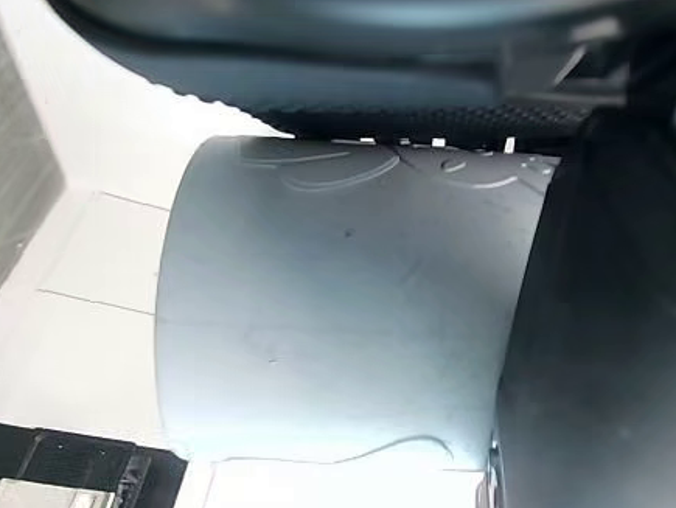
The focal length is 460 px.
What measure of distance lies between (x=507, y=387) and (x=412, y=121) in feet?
0.150

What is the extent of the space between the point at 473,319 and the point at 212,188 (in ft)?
0.164

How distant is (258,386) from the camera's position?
0.259 feet

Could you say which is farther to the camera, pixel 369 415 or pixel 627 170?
pixel 369 415

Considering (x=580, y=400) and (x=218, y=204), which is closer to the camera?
(x=580, y=400)

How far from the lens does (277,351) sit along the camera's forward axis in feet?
0.255

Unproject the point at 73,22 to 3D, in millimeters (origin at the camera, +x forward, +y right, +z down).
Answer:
(62, -31, -28)

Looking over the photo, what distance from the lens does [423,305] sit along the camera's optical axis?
74mm

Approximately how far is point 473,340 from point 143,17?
2.42 inches

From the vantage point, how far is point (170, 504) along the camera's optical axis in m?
1.353

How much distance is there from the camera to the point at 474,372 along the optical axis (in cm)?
7.3

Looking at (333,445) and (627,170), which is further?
(333,445)

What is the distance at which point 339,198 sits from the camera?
8.2cm

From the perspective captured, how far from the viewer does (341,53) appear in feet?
0.175

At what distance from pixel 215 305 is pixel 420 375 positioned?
1.39 inches

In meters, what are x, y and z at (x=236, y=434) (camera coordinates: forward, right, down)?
(0.083, -0.017, 0.031)

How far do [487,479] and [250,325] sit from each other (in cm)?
4.7

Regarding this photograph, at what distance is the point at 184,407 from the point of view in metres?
0.083

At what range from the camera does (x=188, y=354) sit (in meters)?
0.081

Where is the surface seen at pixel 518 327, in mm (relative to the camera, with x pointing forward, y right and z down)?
(65, 26, 11)

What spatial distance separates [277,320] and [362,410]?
0.020 meters
